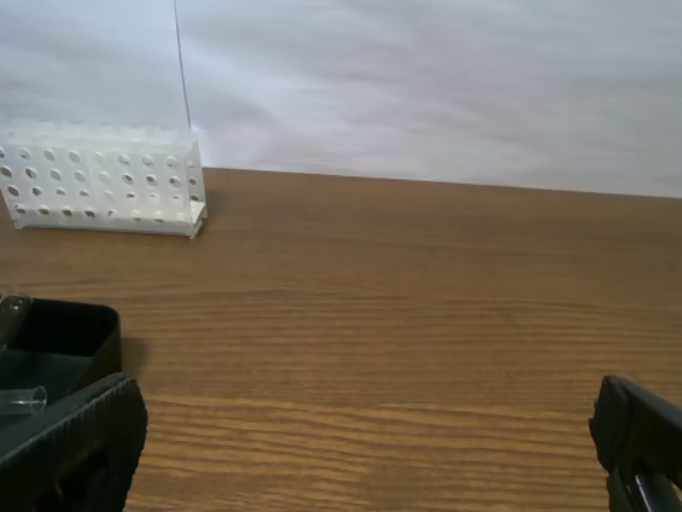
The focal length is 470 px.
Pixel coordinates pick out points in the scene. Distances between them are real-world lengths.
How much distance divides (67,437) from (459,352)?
31.2 cm

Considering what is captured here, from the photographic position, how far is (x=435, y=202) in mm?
574

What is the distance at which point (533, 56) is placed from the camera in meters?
0.544

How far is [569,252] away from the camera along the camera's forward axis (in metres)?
0.488

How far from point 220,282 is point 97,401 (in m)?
0.337

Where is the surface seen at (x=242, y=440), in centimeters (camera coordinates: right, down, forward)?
(-5.9, 11.1, 28.2)

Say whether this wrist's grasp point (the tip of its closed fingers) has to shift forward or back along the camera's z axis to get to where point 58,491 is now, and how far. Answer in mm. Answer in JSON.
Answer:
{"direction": "back", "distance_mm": 24}

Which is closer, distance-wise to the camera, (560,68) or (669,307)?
(669,307)

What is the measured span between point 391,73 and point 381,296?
30.0cm

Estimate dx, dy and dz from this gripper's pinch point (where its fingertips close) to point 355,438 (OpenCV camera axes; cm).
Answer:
(0.3, 8.3, 18.8)

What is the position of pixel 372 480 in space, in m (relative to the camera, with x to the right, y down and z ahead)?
(0.018, 0.128, 0.261)

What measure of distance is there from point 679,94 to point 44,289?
73.4cm

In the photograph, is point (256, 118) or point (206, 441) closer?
point (206, 441)

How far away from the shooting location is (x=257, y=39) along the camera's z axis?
0.546 metres

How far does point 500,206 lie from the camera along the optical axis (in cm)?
57.2

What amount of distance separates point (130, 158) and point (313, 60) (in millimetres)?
247

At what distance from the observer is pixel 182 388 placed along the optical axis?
314 millimetres

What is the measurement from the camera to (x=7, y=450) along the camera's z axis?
66 mm

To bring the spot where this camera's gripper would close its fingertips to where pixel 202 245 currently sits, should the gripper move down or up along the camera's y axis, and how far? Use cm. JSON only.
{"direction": "up", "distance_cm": 4.0}

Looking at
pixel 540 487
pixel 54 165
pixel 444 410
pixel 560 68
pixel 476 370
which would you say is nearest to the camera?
pixel 540 487

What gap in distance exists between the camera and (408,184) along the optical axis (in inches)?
24.21

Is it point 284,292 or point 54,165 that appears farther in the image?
point 54,165

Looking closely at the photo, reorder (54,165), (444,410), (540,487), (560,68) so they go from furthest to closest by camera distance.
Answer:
(560,68), (54,165), (444,410), (540,487)

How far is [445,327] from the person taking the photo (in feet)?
1.236

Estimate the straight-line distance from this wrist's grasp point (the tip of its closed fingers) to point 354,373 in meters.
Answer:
0.240

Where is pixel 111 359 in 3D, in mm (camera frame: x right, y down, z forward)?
(-146, 66, 304)

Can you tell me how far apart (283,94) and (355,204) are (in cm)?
16.4
